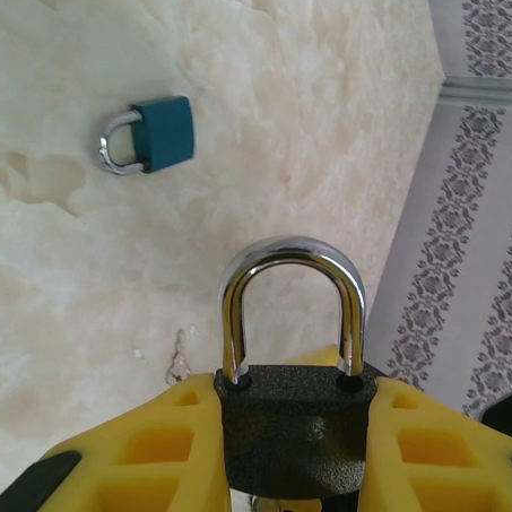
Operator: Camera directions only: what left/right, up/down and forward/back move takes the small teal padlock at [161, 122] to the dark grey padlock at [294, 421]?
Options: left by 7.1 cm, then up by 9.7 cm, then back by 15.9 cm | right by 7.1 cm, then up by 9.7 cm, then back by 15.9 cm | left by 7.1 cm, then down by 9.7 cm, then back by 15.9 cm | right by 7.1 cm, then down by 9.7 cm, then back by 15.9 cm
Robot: right by 7.1 cm, then down by 9.7 cm, then back by 15.9 cm
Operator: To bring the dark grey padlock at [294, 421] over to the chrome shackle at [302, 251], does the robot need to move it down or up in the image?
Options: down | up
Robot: up
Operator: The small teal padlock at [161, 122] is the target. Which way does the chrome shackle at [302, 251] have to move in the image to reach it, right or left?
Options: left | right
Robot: left
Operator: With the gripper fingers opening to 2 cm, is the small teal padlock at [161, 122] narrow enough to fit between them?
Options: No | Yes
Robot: No
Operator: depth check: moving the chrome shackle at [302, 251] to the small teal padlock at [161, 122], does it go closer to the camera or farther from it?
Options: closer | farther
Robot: farther
